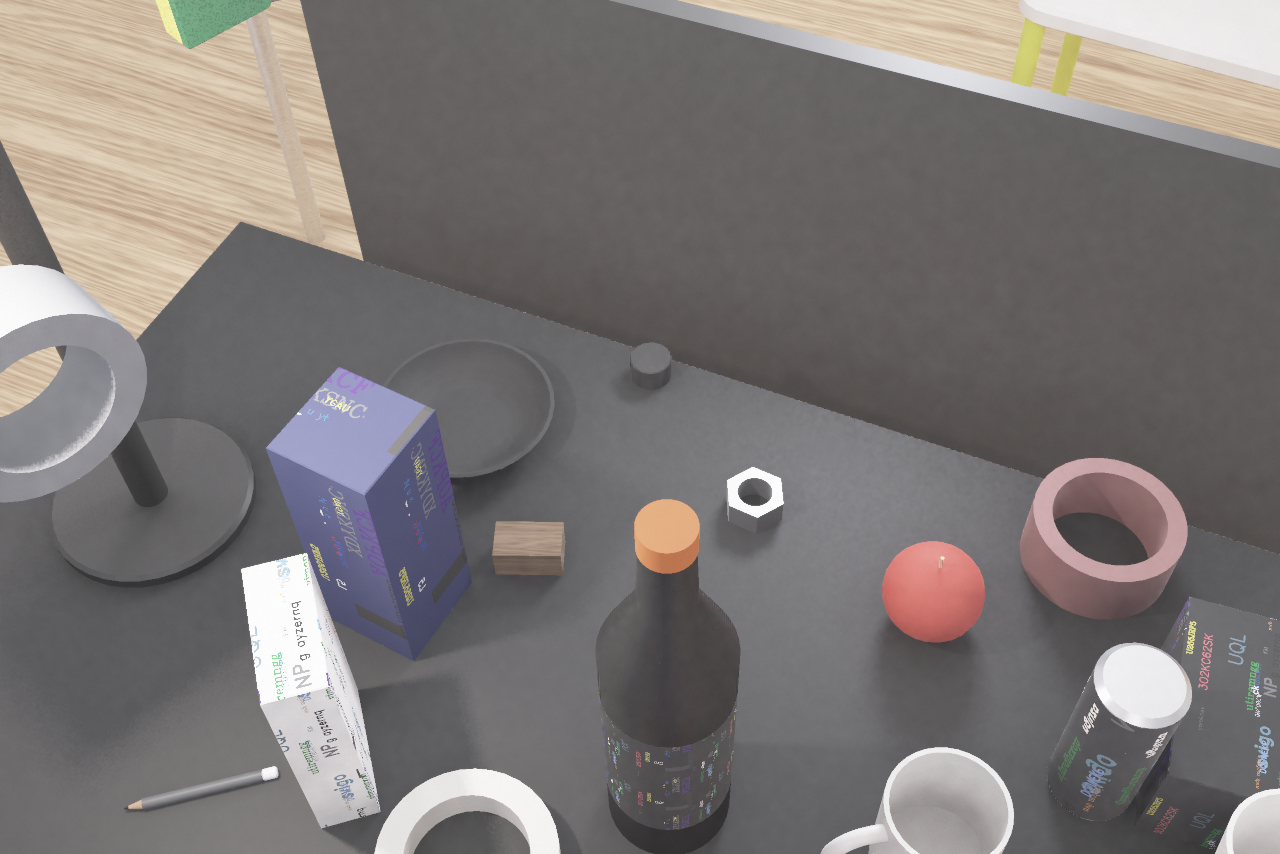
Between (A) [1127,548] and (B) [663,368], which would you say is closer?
(A) [1127,548]

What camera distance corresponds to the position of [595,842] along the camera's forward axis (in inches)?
34.12

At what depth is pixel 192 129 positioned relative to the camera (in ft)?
7.711

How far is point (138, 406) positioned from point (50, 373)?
1400mm

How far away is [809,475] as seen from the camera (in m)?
1.036

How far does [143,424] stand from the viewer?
3.478ft

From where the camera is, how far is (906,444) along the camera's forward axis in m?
1.052

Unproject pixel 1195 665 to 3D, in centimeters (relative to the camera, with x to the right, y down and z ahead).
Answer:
(33.5, 14.4, 85.0)

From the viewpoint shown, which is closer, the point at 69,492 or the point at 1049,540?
the point at 1049,540

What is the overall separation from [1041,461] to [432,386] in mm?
549

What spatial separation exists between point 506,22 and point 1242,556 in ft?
2.261

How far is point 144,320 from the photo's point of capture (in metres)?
2.083

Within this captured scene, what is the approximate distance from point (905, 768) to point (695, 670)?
184 mm

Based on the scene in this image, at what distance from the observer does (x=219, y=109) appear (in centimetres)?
238.1

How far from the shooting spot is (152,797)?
883 millimetres

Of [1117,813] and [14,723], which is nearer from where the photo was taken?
[1117,813]

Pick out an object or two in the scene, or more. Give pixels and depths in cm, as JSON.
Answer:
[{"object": "pen", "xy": [205, 789], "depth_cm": 88.6}, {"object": "box", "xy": [374, 510], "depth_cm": 81.3}]

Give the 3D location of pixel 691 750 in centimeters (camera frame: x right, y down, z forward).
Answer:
(2.7, 17.2, 75.0)
